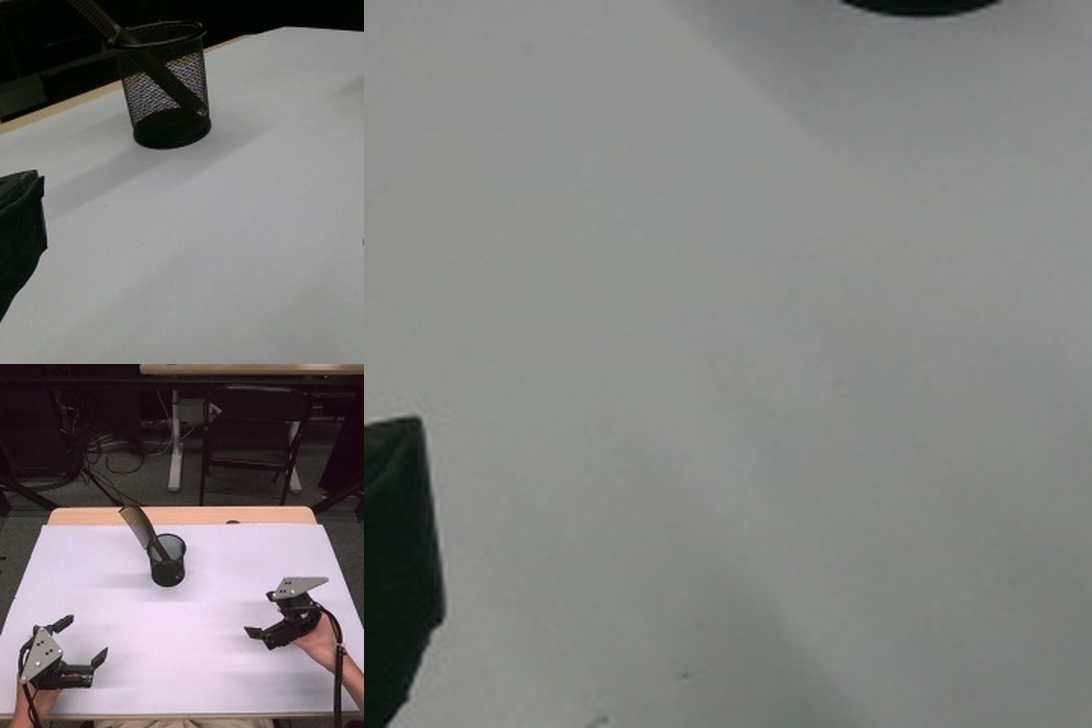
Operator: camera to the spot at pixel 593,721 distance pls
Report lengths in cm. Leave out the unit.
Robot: 17.0
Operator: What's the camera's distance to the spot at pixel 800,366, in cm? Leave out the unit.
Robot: 21.0
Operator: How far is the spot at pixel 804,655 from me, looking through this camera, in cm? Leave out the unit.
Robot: 17.2
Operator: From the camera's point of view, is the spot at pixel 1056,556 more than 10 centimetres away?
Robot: Yes
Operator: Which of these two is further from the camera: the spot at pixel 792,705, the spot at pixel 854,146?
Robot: spot at pixel 854,146
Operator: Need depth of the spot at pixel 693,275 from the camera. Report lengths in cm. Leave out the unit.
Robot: 22.8
